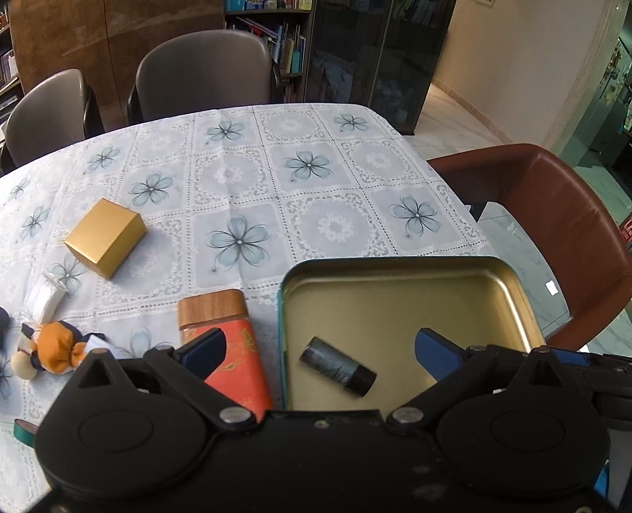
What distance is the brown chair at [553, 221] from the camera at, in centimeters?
It's 63 cm away.
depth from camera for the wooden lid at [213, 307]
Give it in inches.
9 in from the camera.
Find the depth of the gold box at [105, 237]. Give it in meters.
0.29 m.
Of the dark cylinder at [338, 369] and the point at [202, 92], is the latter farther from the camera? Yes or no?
yes
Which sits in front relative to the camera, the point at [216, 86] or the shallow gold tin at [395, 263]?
The shallow gold tin at [395, 263], by the look of it.
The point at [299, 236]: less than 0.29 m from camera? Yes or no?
no
